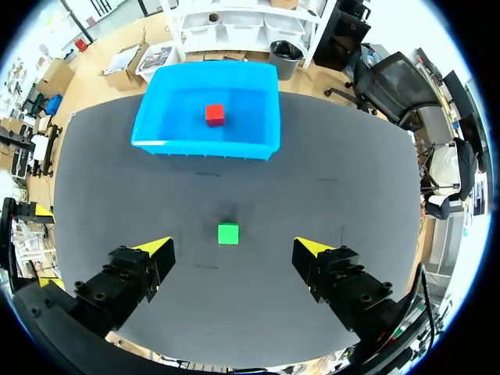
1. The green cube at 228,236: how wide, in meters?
0.03 meters
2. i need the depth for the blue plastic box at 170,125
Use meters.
0.29 meters
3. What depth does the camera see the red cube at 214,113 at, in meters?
0.26 meters
